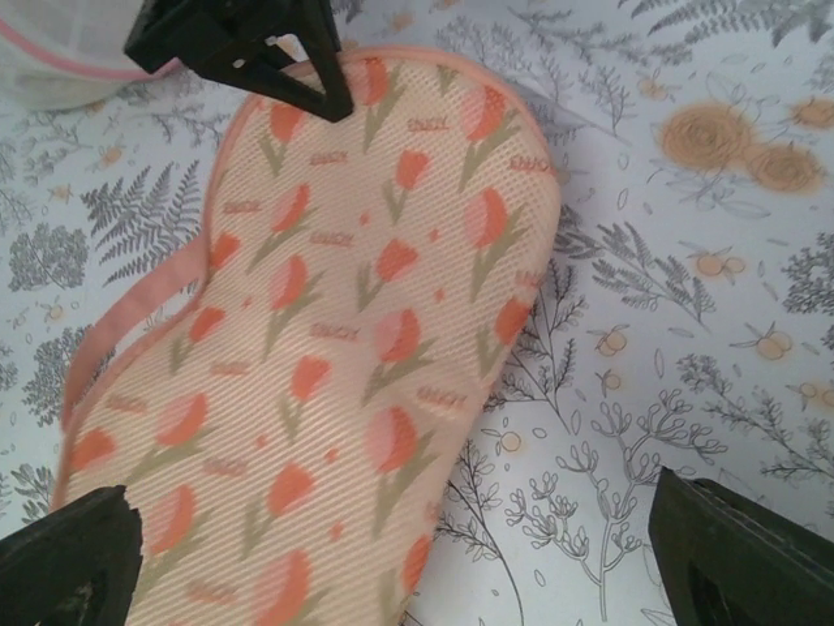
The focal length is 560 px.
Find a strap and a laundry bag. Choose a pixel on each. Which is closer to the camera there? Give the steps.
Strap: pixel (183, 268), depth ≈ 32.1 cm
Laundry bag: pixel (279, 416), depth ≈ 25.5 cm
Depths: 25.5 < 32.1
Answer: laundry bag
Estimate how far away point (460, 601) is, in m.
0.238
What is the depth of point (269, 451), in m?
0.250
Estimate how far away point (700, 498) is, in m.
0.087
